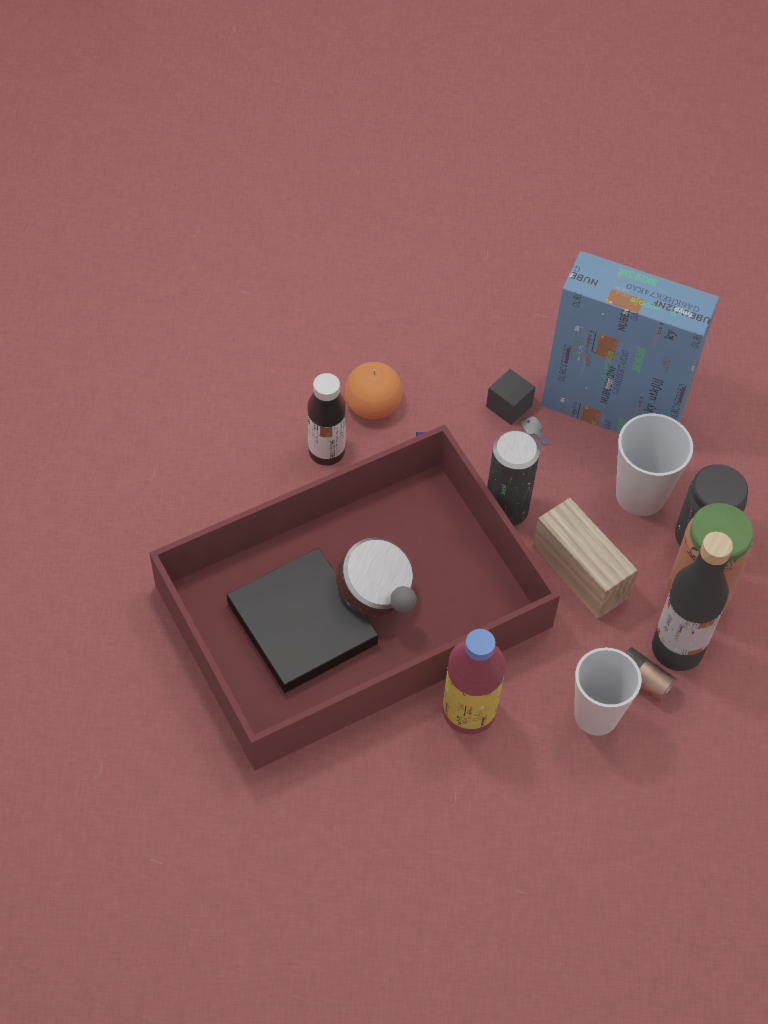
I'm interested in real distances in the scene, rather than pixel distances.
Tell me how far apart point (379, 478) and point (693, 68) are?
0.86m

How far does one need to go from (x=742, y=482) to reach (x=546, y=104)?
73.3 cm

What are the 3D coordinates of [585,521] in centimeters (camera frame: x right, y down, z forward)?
(23.1, 1.1, 190.8)

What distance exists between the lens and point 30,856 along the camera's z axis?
1748mm

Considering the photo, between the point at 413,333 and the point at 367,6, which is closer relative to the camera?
the point at 413,333

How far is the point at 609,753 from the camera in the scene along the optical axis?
5.998ft

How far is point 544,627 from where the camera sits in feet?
6.22

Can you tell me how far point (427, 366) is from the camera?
2100mm

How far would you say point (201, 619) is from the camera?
1898 mm

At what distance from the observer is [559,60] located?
239.5 centimetres

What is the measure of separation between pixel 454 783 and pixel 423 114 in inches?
39.41

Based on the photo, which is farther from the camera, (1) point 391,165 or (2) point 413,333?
(1) point 391,165

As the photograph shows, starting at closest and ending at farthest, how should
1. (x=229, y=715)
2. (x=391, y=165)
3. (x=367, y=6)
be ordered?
(x=229, y=715)
(x=391, y=165)
(x=367, y=6)

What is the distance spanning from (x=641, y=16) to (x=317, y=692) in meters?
1.19

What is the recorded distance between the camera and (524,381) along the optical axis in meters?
2.04

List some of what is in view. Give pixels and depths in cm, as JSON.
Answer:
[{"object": "key", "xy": [533, 428], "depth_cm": 205.1}]

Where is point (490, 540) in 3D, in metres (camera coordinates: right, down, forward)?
(0.126, 0.034, 1.962)

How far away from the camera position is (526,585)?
6.271 ft
